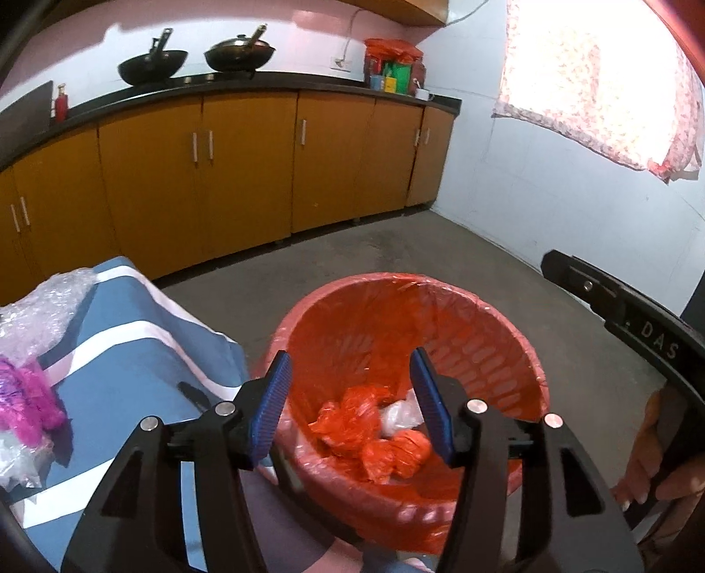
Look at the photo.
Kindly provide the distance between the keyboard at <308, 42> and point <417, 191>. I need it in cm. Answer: no keyboard visible
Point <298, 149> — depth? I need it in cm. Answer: 100.8 centimeters
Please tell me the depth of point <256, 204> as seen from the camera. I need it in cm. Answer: 103.8 centimeters
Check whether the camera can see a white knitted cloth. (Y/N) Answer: N
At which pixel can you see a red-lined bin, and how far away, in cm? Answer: <480, 335>, 31.6 centimeters
